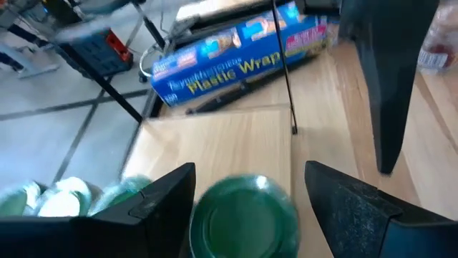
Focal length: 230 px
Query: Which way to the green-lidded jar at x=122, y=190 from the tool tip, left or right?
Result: Should be left.
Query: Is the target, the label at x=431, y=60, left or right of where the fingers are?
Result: That's right.
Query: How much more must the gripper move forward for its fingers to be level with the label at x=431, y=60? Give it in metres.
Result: 0.168m more.
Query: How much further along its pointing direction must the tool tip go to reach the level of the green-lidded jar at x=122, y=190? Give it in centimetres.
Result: Around 0.8cm forward.
